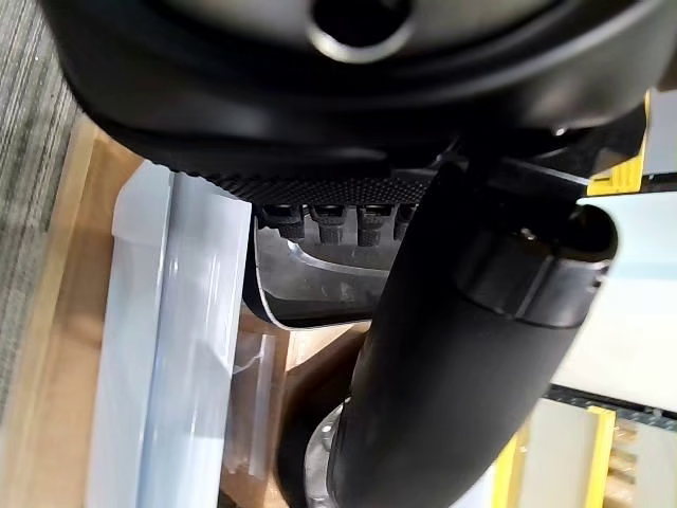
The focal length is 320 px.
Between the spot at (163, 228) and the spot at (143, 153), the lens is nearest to the spot at (143, 153).
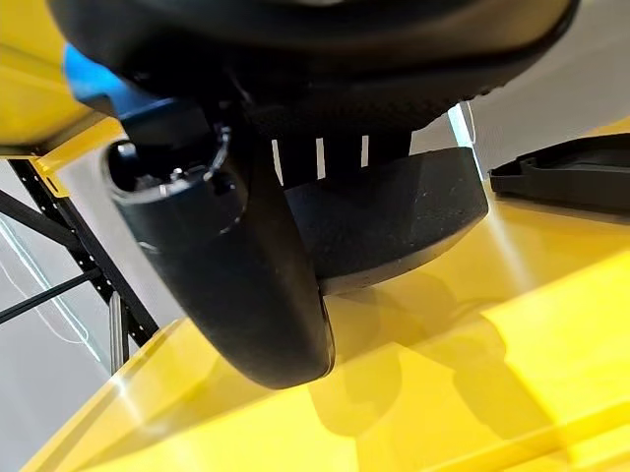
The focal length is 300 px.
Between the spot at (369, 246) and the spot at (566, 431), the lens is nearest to the spot at (369, 246).
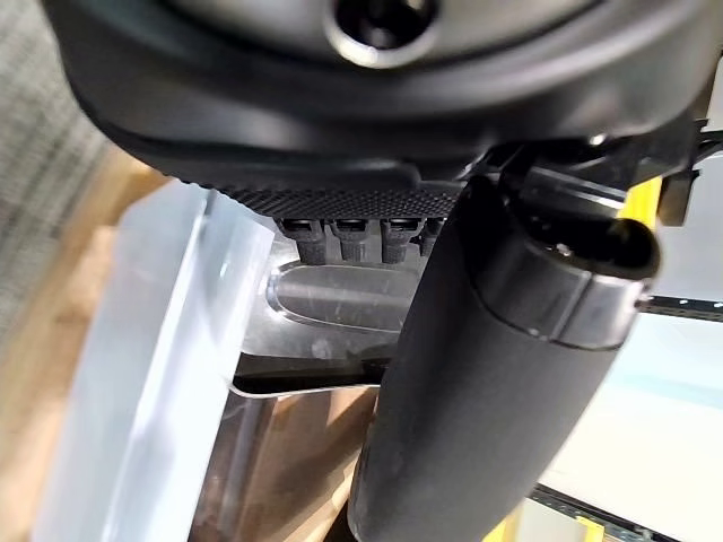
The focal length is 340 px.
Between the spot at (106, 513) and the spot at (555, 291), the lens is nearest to the spot at (555, 291).
